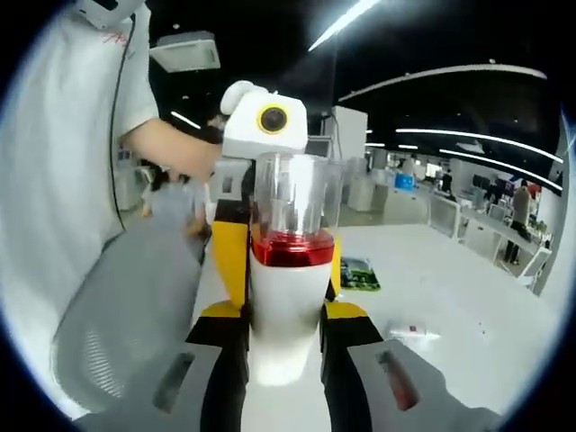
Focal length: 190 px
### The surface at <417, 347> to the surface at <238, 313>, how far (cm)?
35.9

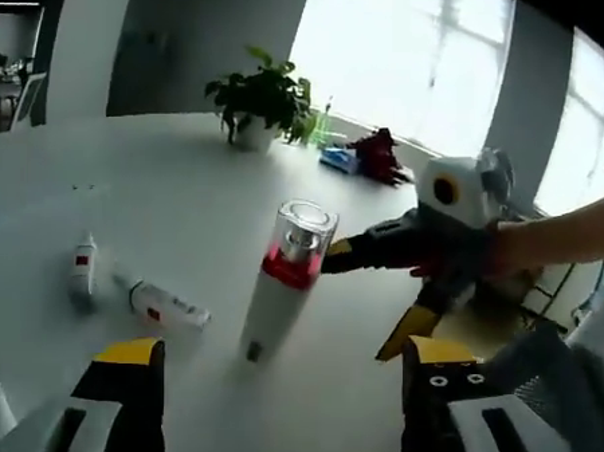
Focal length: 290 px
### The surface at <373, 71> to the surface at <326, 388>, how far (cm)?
241.5

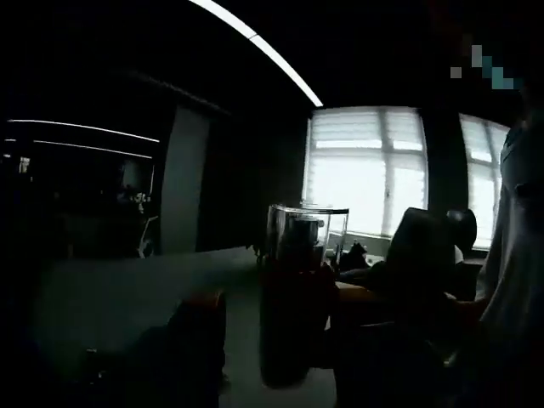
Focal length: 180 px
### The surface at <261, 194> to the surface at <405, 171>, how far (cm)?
221.0

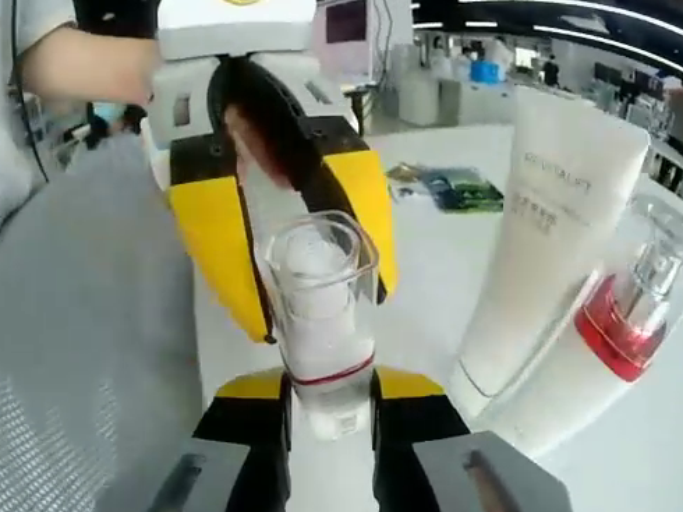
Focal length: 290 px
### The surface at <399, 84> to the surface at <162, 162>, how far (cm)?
431.1

